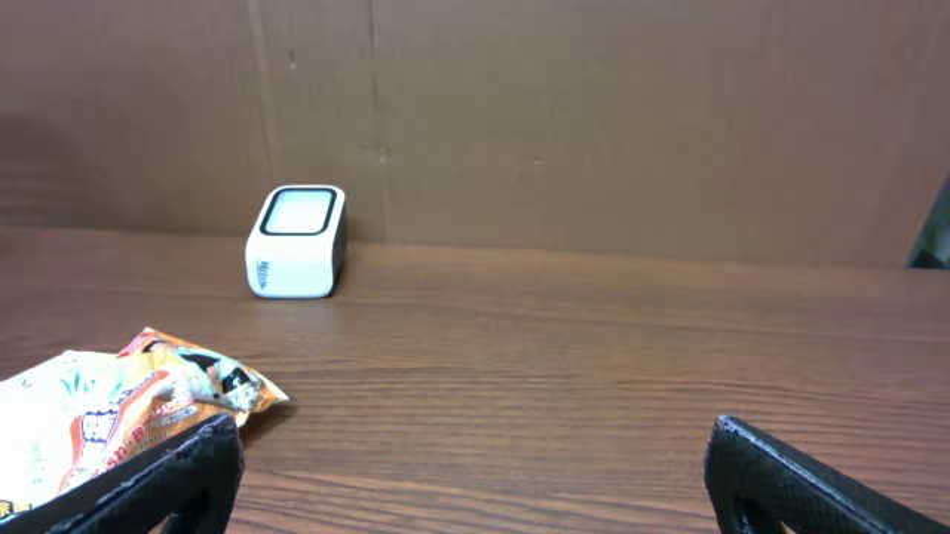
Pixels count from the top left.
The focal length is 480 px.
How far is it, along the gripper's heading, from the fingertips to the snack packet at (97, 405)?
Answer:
Approximately 6.3 in.
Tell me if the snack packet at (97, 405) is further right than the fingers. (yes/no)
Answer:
no
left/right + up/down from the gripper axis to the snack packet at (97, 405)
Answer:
Left 9.2 in and down 5.2 in.
